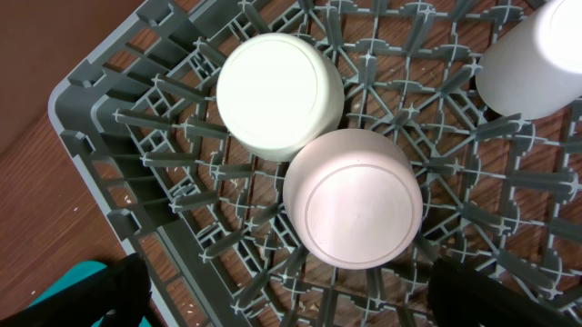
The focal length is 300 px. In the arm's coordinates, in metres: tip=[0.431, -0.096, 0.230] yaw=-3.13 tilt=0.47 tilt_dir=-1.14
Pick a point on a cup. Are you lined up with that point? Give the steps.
Cup: pixel (352, 199)
Spot straight below the gripper: (323, 209)
Gap right in the picture ≈ 0.021 m
Gap up in the picture ≈ 0.009 m
Picture right, in the arm's axes = (cos(yaw), sin(yaw)) = (cos(-3.13), sin(-3.13)) = (-1.000, -0.012)
Picture up, in the arm's axes = (-sin(yaw), cos(yaw)) = (0.012, -1.000)
Move = gap right × picture right + gap up × picture up = 0.021 × (-1.000, -0.012) + 0.009 × (0.012, -1.000) = (-0.021, -0.009) m
New position = tip + move = (0.431, -0.096) + (-0.021, -0.009) = (0.410, -0.105) m
Length of the move = √((-0.021)² + (-0.009)²) = 0.023 m
Lined up (within 0.02 m)? 0.023 ≥ 0.02, so no
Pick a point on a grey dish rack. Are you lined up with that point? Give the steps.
Grey dish rack: pixel (134, 114)
Spot straight below the gripper: (323, 209)
Gap right in the picture ≈ -0.193 m
Gap up in the picture ≈ 0.081 m
Picture right, in the arm's axes = (cos(yaw), sin(yaw)) = (cos(-3.13), sin(-3.13)) = (-1.000, -0.012)
Picture up, in the arm's axes = (-sin(yaw), cos(yaw)) = (0.012, -1.000)
Move = gap right × picture right + gap up × picture up = -0.193 × (-1.000, -0.012) + 0.081 × (0.012, -1.000) = (0.194, -0.079) m
New position = tip + move = (0.431, -0.096) + (0.194, -0.079) = (0.625, -0.175) m
Length of the move = √(0.194² + (-0.079)²) = 0.209 m
Lined up (within 0.02 m)? 0.209 ≥ 0.02, so no
